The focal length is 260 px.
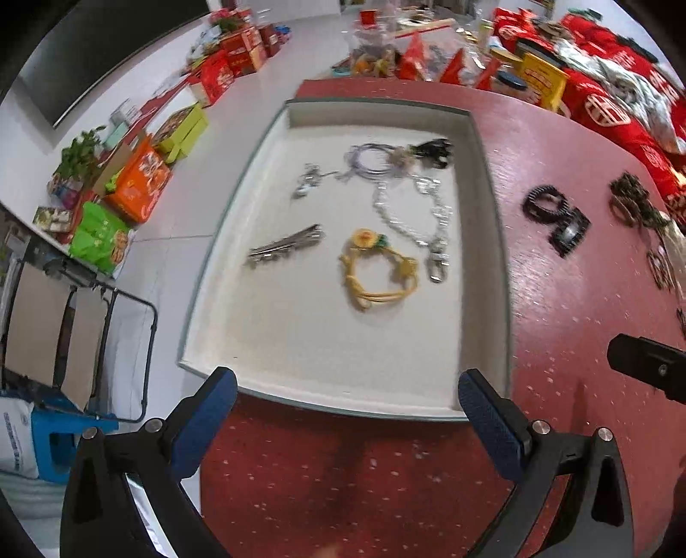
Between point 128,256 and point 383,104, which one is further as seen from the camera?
point 128,256

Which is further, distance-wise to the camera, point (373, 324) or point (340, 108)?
point (340, 108)

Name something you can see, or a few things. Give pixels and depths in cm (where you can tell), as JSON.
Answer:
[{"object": "purple hair tie", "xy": [371, 161]}, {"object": "white-lined grey tray", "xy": [497, 241], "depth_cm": 16.6}, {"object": "crystal chain", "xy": [429, 215]}, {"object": "black comb clip", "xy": [570, 230]}, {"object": "yellow bracelet", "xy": [377, 271]}, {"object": "black coil tie", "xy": [545, 202]}]

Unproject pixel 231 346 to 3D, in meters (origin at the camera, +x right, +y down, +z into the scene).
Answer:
(-0.085, 0.039, 0.182)

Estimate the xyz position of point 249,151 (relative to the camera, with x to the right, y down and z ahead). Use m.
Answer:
(-0.469, -0.689, 1.092)

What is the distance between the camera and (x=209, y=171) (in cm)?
107.9

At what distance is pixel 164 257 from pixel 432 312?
112.6 centimetres

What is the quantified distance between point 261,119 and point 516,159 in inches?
56.39

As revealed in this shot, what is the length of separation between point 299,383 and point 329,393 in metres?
0.022

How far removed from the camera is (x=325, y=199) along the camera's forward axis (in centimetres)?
21.8

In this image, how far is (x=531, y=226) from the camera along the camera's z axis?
198 mm

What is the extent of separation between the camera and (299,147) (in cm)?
24.8

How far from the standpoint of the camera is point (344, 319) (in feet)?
0.595

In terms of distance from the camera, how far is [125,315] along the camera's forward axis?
85.0 cm

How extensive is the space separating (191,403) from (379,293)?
141mm

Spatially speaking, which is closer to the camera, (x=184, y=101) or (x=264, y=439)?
(x=264, y=439)

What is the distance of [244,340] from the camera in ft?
0.599

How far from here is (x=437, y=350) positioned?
0.169 meters
